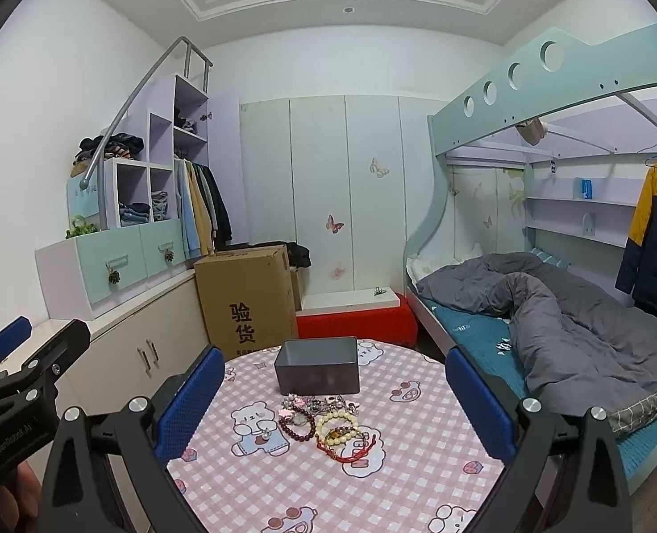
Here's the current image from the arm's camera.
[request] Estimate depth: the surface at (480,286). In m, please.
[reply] That's 1.37 m.
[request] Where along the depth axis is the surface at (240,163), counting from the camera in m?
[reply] It's 1.76 m away.
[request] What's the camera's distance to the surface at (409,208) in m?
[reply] Approximately 1.90 m.
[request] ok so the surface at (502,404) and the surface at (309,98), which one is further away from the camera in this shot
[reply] Looks like the surface at (309,98).
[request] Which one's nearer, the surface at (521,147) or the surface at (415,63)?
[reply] That would be the surface at (521,147).
